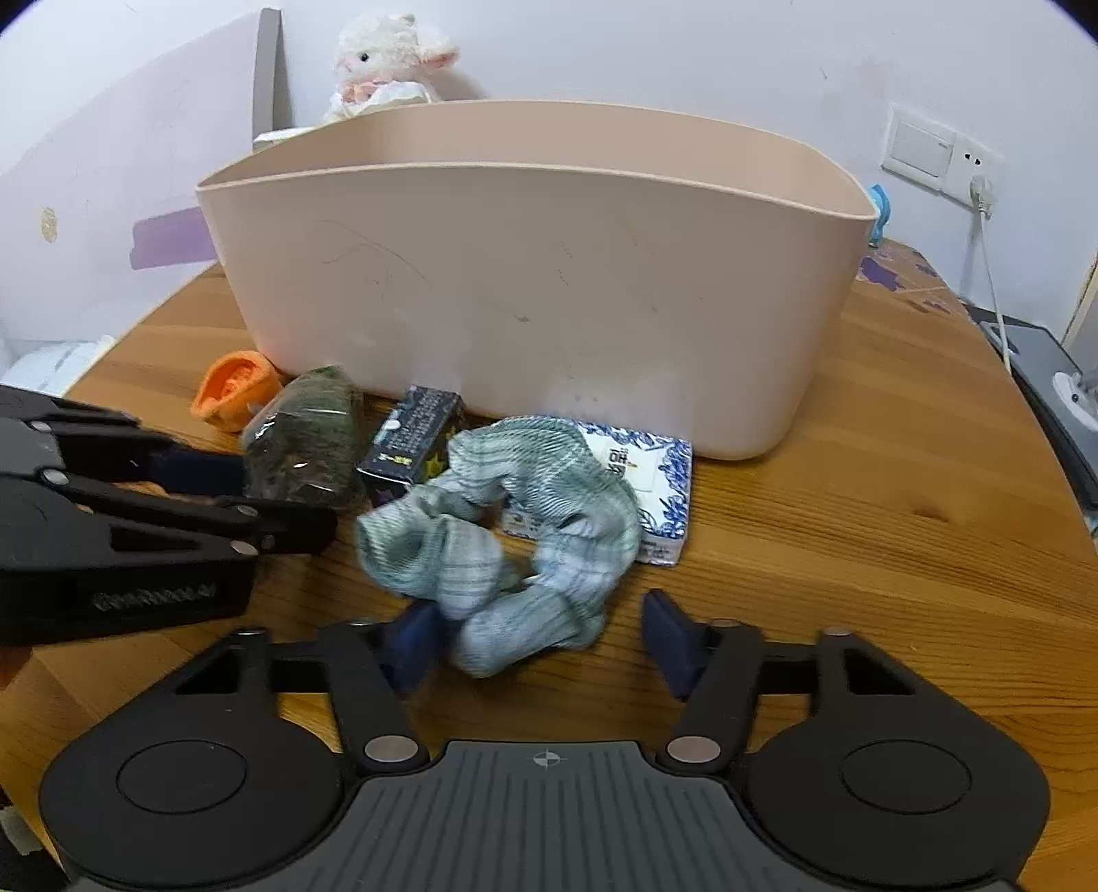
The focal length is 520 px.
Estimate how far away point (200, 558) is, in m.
0.098
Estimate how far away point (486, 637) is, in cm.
12.9
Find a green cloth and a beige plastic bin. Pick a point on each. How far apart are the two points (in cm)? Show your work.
Green cloth: at (421, 546), depth ≈ 12.8 cm
Beige plastic bin: at (615, 264), depth ≈ 14.2 cm
Offset across the image ≈ 9.7 cm
Depth offset = 14.2 - 12.8 = 1.4 cm
Distance = √(offset across the image² + depth offset²) = √(9.7² + 1.4²) = 9.8 cm
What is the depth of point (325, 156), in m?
0.254
